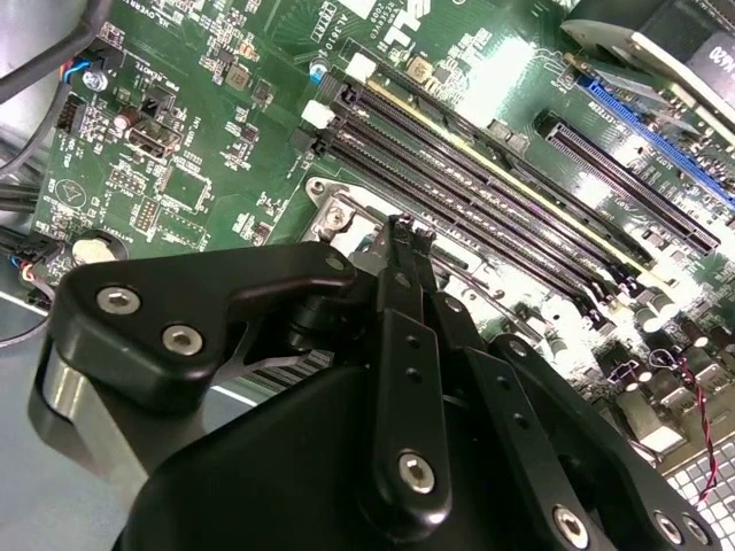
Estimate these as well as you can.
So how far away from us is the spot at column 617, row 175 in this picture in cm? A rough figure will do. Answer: 16 cm.
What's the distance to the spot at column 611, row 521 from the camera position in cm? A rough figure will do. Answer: 8 cm.
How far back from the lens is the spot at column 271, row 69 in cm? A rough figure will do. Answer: 16 cm.
